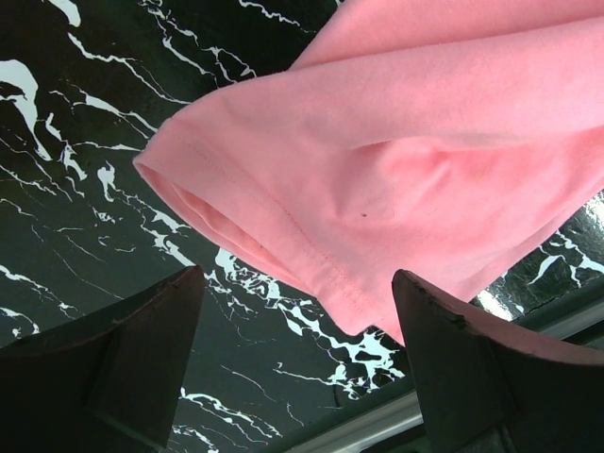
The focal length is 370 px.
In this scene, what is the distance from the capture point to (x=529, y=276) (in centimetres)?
20.7

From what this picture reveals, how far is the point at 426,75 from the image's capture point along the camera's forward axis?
13.2 centimetres

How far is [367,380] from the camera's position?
0.264m

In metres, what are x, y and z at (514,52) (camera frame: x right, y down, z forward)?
(0.073, -0.061, 0.125)

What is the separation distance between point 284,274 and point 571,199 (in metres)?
0.146

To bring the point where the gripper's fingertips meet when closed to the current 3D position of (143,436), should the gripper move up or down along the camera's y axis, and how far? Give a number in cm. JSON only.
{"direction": "down", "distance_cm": 3.4}

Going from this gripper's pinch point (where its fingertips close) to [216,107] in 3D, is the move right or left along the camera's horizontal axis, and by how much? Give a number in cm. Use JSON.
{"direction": "left", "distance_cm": 3.3}

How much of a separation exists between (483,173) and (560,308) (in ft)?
0.382

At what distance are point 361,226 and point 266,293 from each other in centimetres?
8.4

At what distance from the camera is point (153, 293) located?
0.359 feet

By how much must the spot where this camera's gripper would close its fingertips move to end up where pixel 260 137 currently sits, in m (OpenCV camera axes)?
(-0.016, -0.058, 0.006)

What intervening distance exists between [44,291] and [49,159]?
0.102 m

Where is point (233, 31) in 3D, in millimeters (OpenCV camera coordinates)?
(-30, -86, 158)

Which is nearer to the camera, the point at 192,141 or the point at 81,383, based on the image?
the point at 81,383

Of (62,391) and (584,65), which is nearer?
(62,391)

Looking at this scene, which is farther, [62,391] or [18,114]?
[18,114]

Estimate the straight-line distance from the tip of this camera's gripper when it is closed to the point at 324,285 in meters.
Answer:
0.049

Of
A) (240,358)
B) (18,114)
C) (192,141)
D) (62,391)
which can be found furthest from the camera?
(240,358)

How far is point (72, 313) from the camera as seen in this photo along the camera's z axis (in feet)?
0.840

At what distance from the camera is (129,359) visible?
0.086m

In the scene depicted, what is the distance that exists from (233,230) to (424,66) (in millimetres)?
115

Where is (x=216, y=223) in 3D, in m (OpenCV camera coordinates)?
(-0.043, -0.003, 0.184)

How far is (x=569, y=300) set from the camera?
21.6cm

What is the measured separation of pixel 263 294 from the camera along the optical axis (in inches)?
9.12

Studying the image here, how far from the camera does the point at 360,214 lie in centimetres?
17.6

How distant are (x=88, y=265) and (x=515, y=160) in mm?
248

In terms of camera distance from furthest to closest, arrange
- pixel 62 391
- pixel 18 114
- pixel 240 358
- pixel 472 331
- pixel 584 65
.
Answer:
pixel 240 358, pixel 18 114, pixel 584 65, pixel 472 331, pixel 62 391
